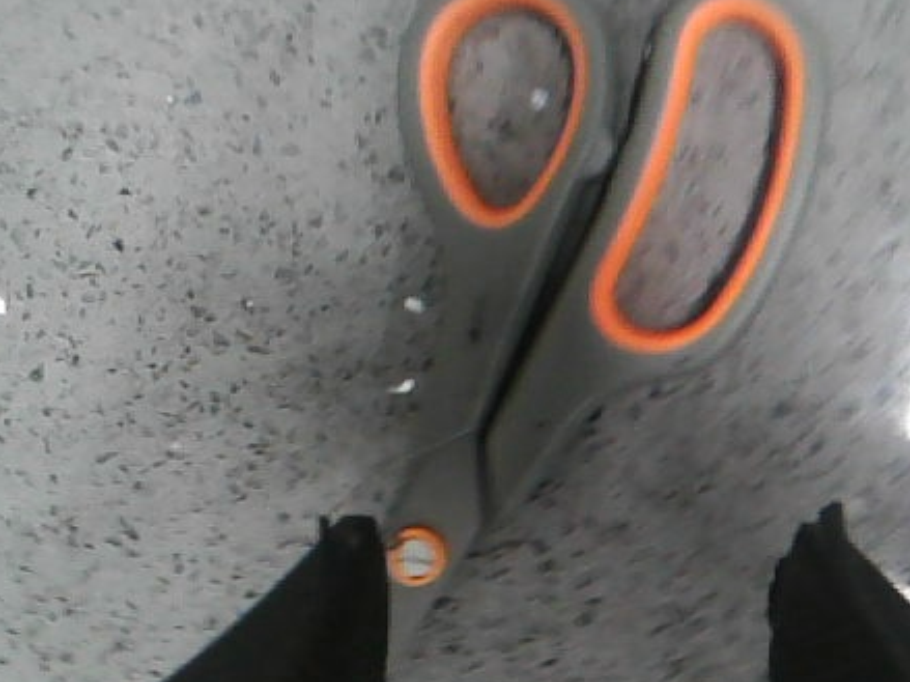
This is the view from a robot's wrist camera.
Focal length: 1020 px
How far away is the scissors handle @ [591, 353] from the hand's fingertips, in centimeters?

Roughly 6.7cm

